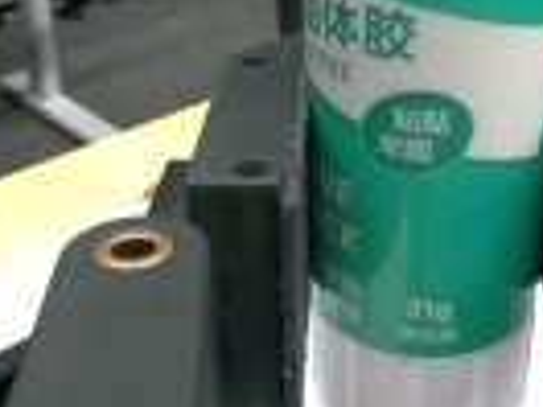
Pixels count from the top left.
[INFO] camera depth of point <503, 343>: 104 millimetres
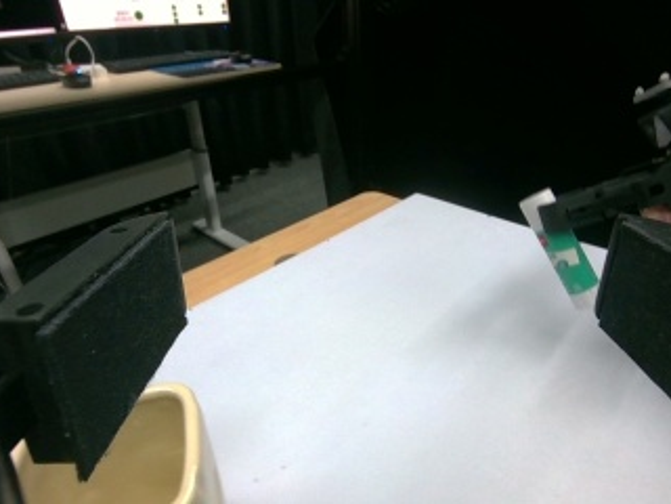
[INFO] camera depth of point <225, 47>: 2285 millimetres
